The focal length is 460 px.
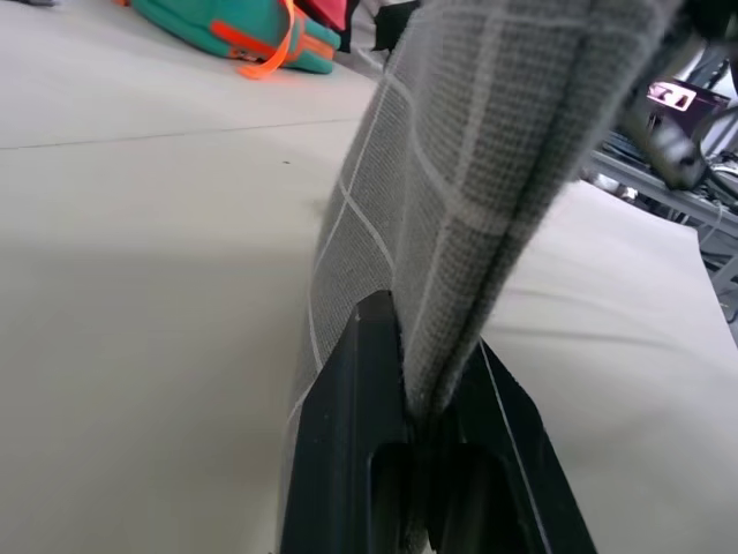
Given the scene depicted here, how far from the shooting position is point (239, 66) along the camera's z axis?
0.516 meters

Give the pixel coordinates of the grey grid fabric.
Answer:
(461,173)

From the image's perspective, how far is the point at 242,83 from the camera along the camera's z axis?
46.1 cm

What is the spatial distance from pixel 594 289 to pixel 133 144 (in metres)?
0.335

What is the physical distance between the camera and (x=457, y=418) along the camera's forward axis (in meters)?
0.059

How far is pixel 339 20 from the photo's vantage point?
2.172 ft

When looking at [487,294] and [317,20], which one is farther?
[317,20]

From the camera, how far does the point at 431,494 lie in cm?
6.3

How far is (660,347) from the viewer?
0.302 meters

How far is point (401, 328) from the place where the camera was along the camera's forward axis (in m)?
0.071

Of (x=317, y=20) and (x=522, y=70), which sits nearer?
(x=522, y=70)

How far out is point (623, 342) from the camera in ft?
0.951

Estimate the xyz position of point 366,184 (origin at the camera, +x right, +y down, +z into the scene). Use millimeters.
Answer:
(0, -23, 112)

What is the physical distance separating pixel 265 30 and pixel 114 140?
12.49 inches

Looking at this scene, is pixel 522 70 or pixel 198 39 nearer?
pixel 522 70

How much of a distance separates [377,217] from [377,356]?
4.6cm

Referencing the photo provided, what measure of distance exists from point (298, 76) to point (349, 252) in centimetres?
54.7

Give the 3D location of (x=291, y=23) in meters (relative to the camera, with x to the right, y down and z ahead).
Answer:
(-0.087, -0.294, 0.520)
